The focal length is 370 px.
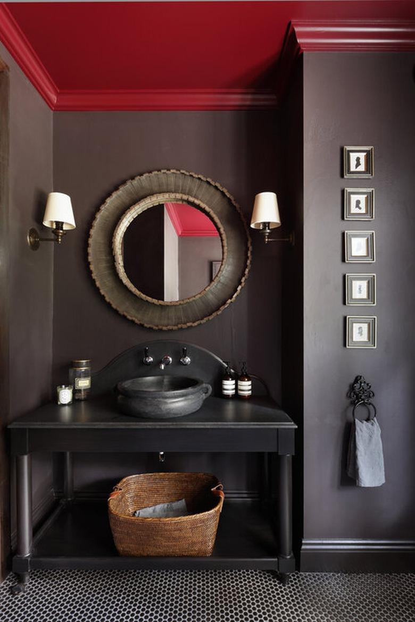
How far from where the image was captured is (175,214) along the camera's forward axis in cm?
237

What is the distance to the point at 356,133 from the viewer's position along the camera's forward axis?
190cm

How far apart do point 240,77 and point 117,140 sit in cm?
85

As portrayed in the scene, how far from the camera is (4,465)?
182 cm

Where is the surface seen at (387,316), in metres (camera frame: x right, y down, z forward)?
(0.92, 0.03, 1.89)

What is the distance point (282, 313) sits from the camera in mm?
2342

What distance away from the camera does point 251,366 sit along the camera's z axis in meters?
2.37

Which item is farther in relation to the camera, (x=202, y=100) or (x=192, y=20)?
(x=202, y=100)

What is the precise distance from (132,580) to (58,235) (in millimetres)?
1855

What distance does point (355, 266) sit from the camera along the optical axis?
6.21 ft

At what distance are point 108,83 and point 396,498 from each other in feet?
9.40

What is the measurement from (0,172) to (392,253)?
79.6 inches

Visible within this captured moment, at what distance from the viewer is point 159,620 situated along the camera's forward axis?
159 cm

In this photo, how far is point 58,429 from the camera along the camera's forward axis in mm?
1769

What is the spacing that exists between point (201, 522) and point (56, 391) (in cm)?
119

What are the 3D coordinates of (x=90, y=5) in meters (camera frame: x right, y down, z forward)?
(-0.54, -1.42, 1.70)

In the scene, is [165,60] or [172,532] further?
[165,60]

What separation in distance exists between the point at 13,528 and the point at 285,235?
7.19ft

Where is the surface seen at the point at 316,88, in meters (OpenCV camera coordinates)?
(0.56, -1.15, 1.90)

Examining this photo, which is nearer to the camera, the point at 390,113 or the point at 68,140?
the point at 390,113

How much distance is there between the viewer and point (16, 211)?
6.41 ft
